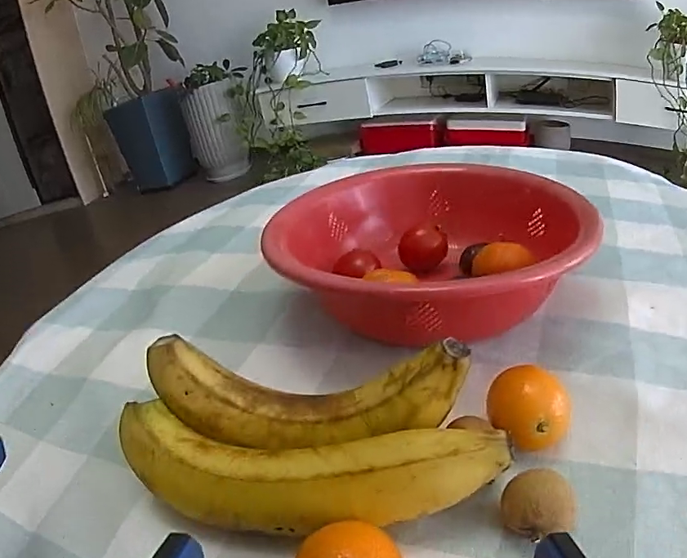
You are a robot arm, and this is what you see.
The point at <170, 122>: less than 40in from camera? no
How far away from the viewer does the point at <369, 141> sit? 2246mm
